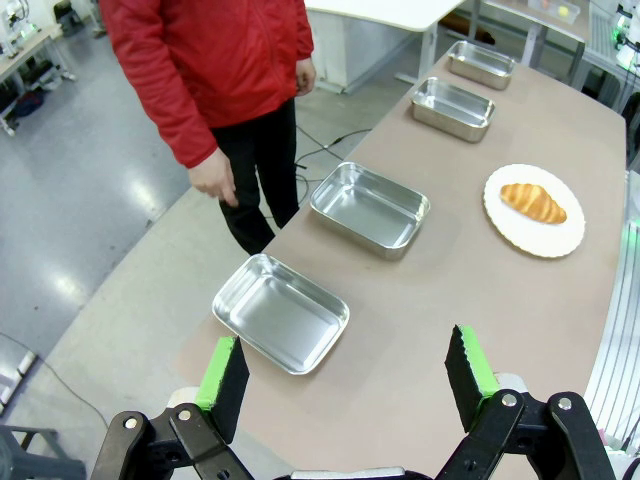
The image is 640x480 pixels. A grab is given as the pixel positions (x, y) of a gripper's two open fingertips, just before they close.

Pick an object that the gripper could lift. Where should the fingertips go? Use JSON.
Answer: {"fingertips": [[275, 313], [299, 269]]}

